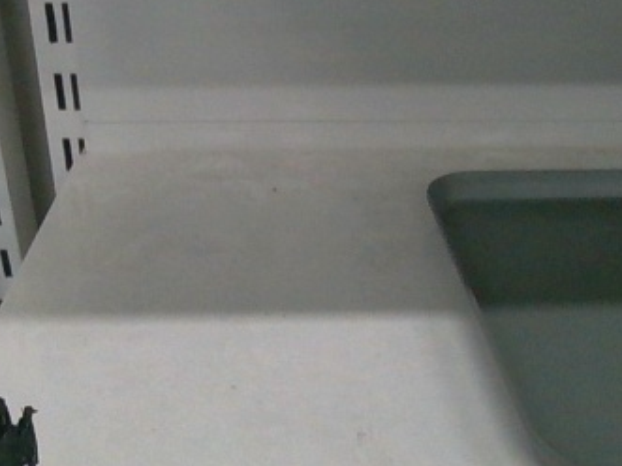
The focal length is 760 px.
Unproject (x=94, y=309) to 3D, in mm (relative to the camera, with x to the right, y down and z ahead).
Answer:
(-111, 39, 380)

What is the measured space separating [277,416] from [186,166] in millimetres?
264

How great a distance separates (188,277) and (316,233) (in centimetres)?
8.6

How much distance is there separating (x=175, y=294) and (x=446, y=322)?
139 mm

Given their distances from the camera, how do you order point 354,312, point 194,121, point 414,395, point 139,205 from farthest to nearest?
1. point 194,121
2. point 139,205
3. point 354,312
4. point 414,395

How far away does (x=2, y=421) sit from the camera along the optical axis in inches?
3.58

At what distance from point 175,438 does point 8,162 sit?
34.4 centimetres

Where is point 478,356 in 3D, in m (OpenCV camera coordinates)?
(0.076, 0.057, 0.356)

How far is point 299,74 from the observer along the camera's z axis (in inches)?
21.27

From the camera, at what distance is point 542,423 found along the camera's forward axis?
30.9cm

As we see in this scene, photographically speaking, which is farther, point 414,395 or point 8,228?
point 8,228

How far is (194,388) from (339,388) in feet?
0.21

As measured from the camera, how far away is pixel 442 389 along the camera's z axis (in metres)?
0.33

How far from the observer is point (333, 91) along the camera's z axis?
54.7 cm

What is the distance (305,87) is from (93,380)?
0.29 m

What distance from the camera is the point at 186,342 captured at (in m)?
0.36

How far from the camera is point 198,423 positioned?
0.31m

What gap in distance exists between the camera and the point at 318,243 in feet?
1.46

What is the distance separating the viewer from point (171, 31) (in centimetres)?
52.0

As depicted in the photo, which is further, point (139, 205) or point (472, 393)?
point (139, 205)

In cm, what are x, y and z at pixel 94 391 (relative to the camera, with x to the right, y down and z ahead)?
(-9.5, 6.9, 32.4)

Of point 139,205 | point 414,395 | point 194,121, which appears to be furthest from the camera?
point 194,121

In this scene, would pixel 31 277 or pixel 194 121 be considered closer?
pixel 31 277
